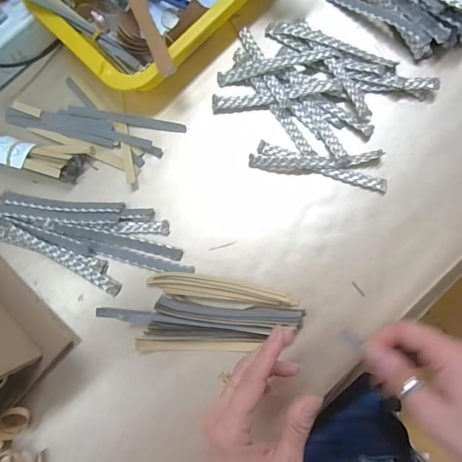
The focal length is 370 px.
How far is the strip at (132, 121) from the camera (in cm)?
40.3
